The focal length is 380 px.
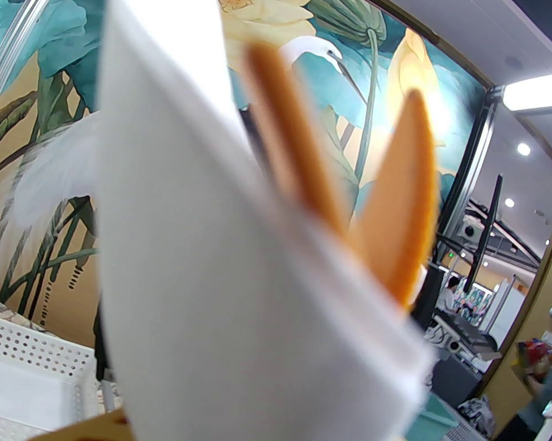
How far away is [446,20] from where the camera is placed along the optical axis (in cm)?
200.2

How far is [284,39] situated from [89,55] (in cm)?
39.4

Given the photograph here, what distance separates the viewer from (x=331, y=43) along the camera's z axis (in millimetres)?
718

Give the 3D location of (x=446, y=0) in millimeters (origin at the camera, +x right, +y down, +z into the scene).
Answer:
(1114, -1325, 1804)

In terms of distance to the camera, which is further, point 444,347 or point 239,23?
point 444,347

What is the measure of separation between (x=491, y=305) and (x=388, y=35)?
4269mm

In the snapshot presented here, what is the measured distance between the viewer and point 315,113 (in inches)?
28.64

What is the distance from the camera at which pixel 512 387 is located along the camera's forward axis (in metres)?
2.713

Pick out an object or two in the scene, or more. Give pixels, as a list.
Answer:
- utensils (398, 203)

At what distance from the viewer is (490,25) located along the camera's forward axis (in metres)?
1.753

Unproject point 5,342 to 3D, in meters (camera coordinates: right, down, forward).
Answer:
(-0.414, 0.194, 0.452)

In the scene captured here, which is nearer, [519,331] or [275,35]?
[275,35]

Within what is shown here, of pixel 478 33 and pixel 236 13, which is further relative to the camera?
pixel 478 33

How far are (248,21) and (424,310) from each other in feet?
2.013

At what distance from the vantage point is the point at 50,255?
670mm

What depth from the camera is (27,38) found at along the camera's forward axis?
23.31 inches

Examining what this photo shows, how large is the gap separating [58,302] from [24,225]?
0.180 meters

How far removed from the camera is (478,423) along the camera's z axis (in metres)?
2.564
